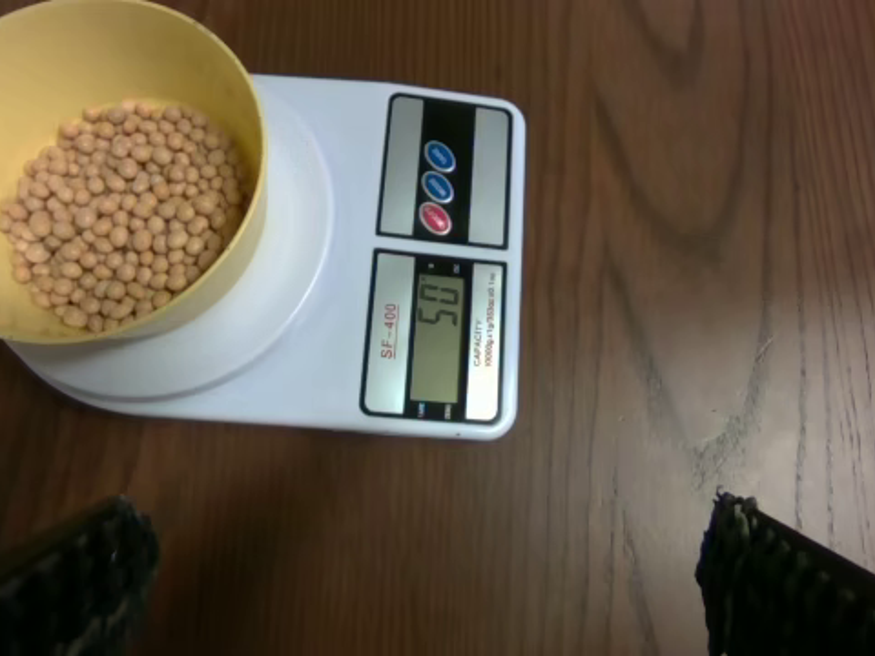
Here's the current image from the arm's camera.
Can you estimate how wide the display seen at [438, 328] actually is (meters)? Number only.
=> 0.019
